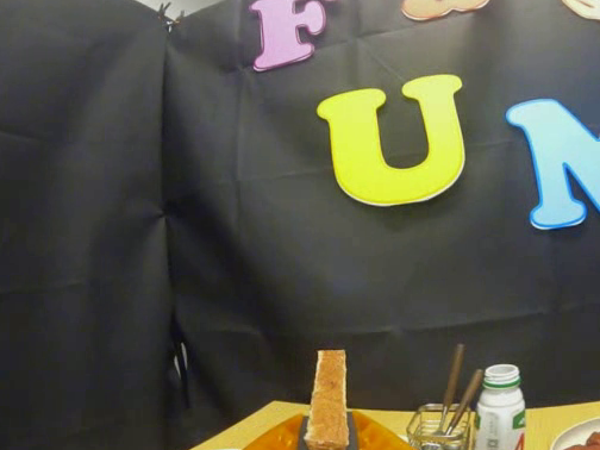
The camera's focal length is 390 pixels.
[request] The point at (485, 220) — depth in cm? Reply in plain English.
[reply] The point at (485, 220) sits about 68.9 cm away.
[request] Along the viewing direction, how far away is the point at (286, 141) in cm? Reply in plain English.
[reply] I'd say 89.8 cm.
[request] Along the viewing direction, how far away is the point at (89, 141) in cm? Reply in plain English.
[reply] 83.3 cm, roughly.
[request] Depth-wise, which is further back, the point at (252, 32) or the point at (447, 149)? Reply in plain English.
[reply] The point at (252, 32).
